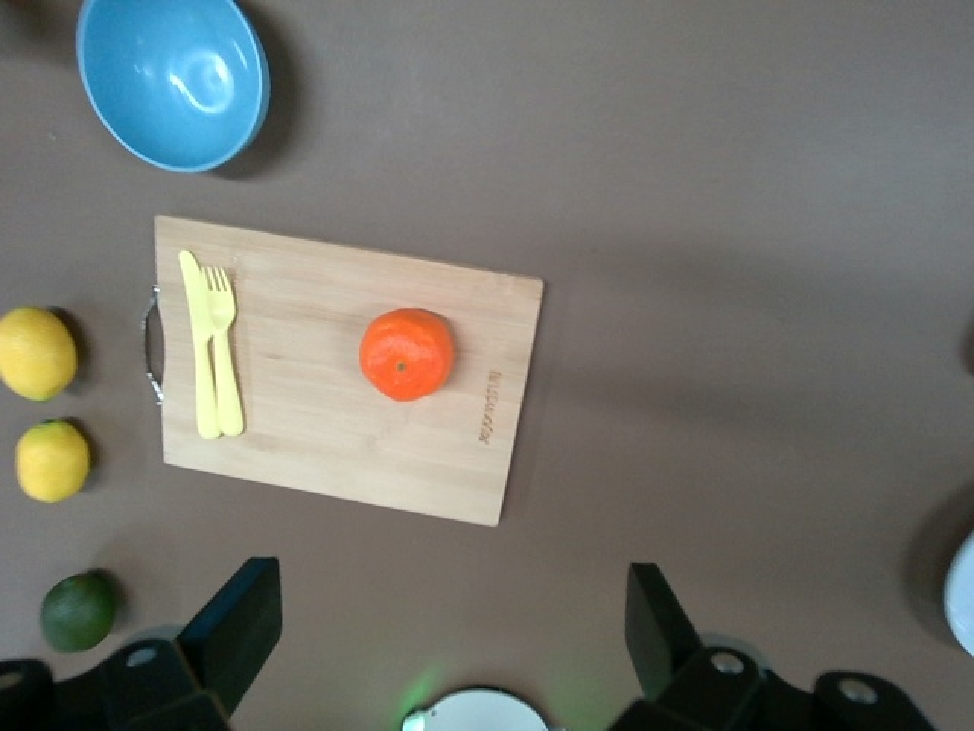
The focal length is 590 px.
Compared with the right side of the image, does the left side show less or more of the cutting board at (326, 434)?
more
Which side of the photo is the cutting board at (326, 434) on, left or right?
left
